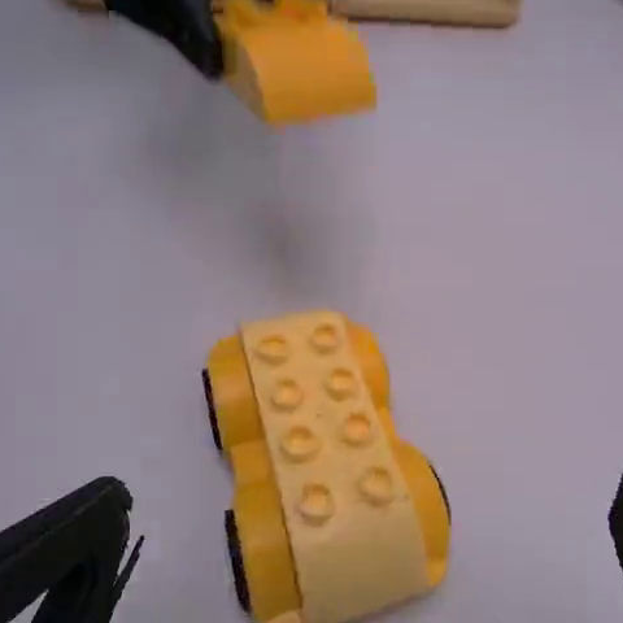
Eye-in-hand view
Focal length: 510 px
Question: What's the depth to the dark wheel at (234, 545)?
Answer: 13.5 cm

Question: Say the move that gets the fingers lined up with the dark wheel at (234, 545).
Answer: left by 3.7 cm, down by 4.1 cm

